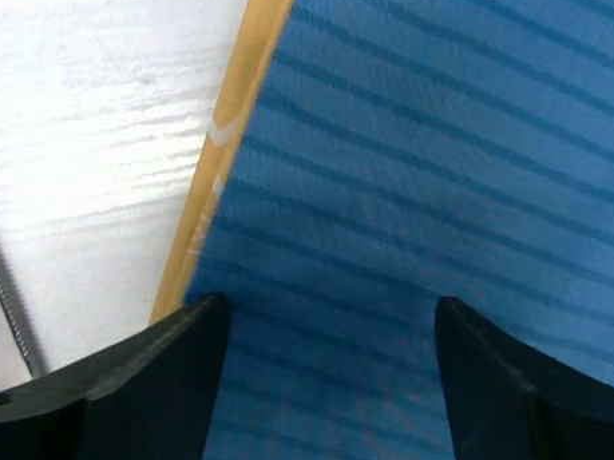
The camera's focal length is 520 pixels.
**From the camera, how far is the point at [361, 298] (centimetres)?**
15.0 cm

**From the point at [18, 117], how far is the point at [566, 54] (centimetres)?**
14.7 cm

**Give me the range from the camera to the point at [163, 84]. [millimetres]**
140 mm

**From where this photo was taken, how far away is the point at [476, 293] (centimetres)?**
15.1 cm

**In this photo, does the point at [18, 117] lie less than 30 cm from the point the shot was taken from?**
yes

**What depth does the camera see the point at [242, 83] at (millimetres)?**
139 mm

